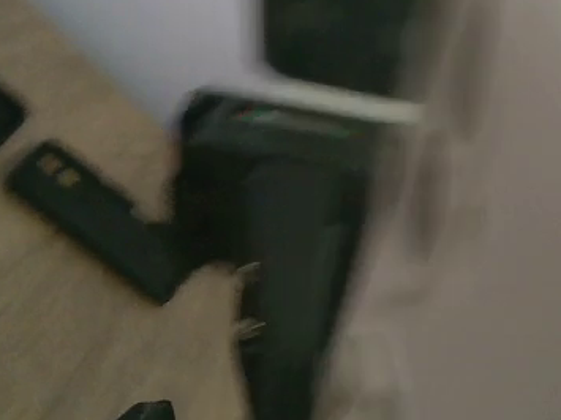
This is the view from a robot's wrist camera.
The depth of pixel [304, 389] is 12 centimetres.
The depth of pixel [402, 10] is 11 centimetres.
The depth of pixel [214, 198] is 16 centimetres.
The depth of pixel [218, 123] is 15 centimetres.
The depth of pixel [272, 248] is 13 centimetres.
The depth of pixel [386, 22] is 12 centimetres.
Seen from the camera, pixel [299, 166] lies at a depth of 14 centimetres.
Going straight from pixel [304, 389] to pixel [386, 22] covers 7 centimetres.
